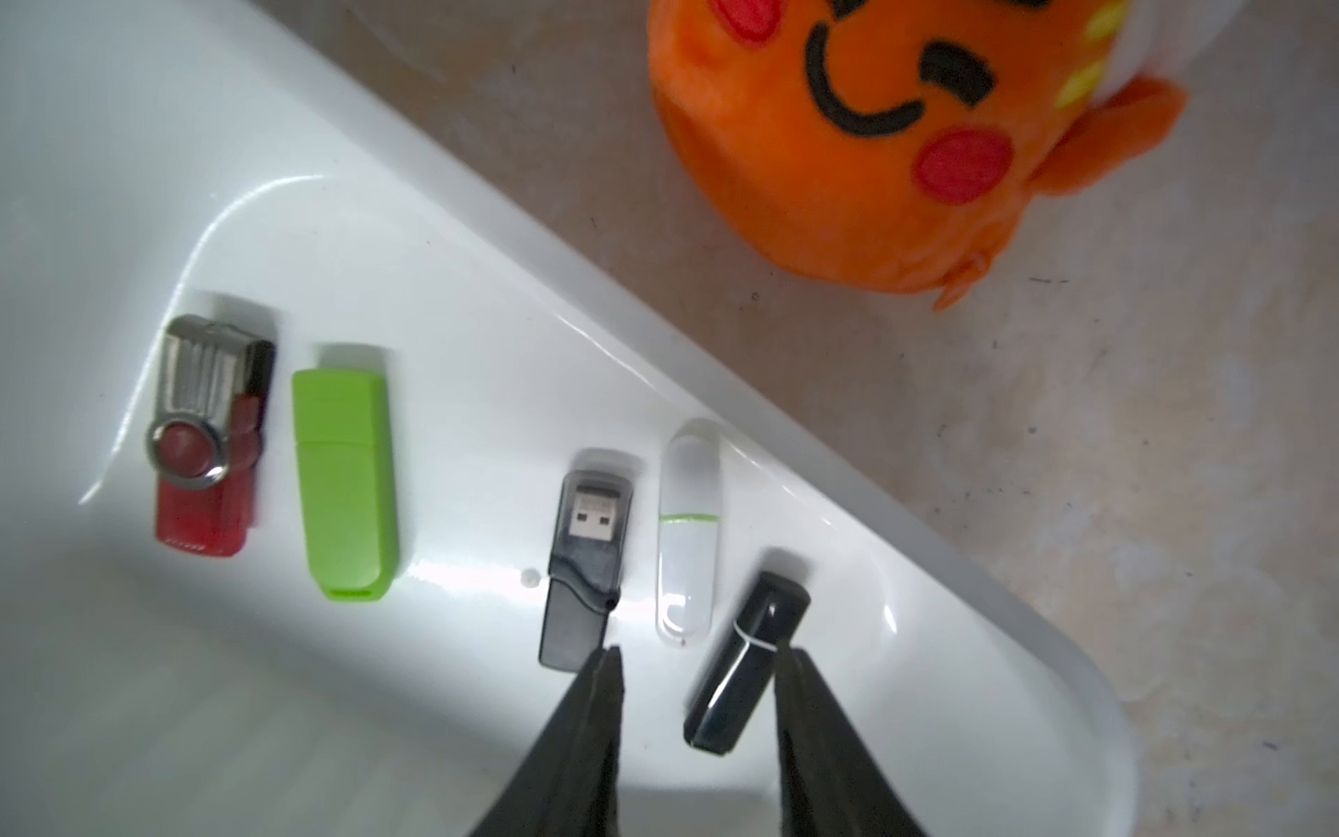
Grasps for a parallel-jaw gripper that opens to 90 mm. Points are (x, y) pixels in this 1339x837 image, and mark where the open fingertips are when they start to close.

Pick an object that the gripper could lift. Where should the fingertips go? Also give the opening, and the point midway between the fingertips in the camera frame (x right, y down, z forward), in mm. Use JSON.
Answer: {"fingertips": [[510, 556], [658, 575]], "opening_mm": 42, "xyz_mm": [-27, 41, 136]}

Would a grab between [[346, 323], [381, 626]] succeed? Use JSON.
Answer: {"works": true}

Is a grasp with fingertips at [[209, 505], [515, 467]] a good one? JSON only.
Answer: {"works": false, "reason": "blocked"}

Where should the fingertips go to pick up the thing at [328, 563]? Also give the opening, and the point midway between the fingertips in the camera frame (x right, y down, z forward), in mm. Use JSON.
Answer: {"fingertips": [[285, 475], [424, 497]], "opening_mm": 35, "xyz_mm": [-87, 18, 126]}

